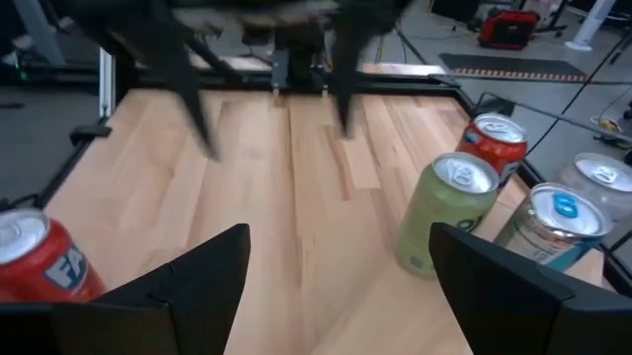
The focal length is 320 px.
### A crop window starts centred on the image; to move it farther from the white-and-blue can at (558, 225), should it slide left or right?
1) right 2) left
2) left

### In Hebrew reading order, which of the white-and-blue can at (558, 225) or the green can at (455, 193) would be read first?
1) the white-and-blue can 2) the green can
1) the white-and-blue can

### In the unaltered camera image, is the red can at (495, 137) to the right or left of the gripper?
1) right 2) left
1) right

### If the robot shifts sideways to the camera's right, does it go toward or away from the green can at (455, 193)?
1) toward 2) away from
1) toward

